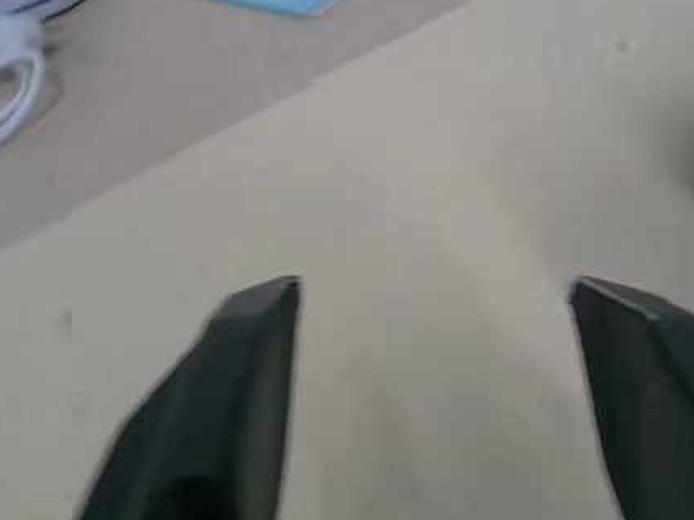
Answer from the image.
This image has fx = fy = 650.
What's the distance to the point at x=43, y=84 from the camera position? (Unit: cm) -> 36.8 centimeters
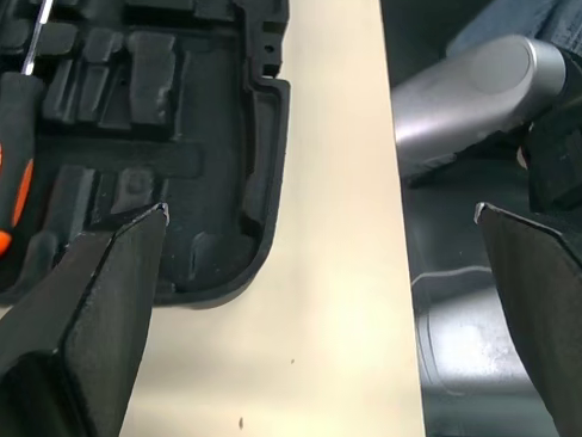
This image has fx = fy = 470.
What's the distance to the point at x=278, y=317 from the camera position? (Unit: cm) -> 19.7 centimeters
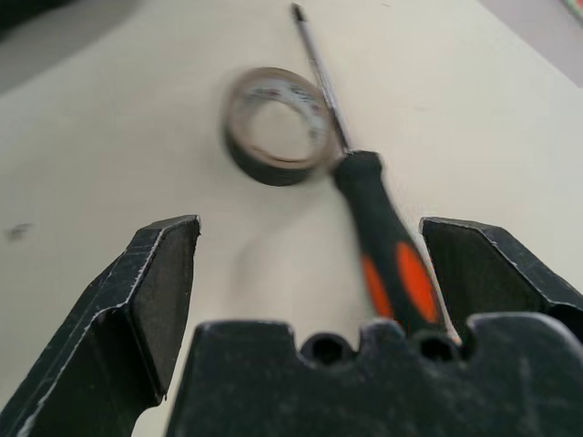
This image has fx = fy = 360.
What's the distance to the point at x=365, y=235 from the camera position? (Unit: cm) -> 15.1 centimeters
